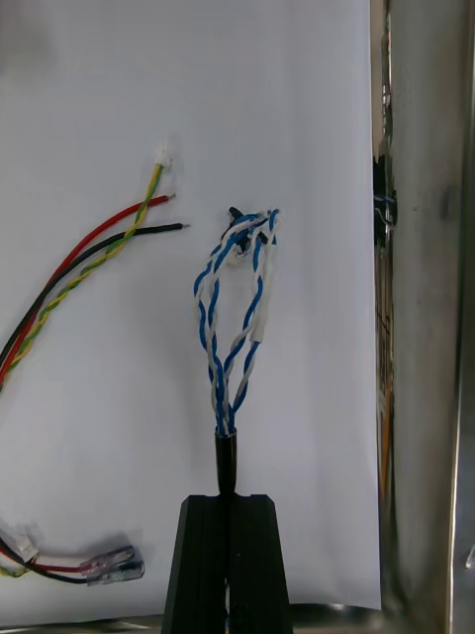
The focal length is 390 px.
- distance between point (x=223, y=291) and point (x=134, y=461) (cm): 7.5
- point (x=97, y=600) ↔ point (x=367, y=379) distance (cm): 15.1
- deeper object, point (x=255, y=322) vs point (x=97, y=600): point (x=97, y=600)
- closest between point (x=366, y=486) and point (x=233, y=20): point (x=233, y=20)
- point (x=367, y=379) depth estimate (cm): 14.0
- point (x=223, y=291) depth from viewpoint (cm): 13.1
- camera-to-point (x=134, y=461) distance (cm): 14.9
